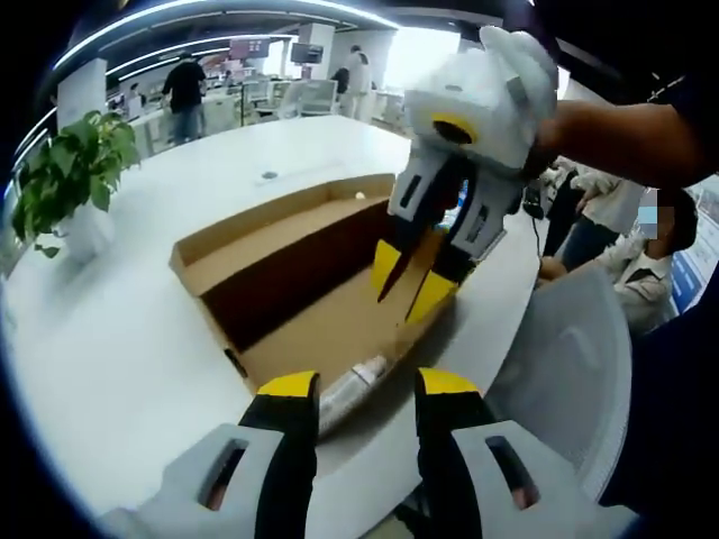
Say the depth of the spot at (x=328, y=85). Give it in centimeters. around 234.1 cm
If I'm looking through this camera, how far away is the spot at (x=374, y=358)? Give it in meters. around 0.236 m
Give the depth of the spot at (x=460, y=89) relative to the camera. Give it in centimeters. around 7.9 cm
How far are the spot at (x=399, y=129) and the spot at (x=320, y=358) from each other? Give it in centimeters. around 479.6 cm
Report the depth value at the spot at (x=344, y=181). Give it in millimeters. around 408 mm
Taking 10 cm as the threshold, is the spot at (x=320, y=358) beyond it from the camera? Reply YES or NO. YES
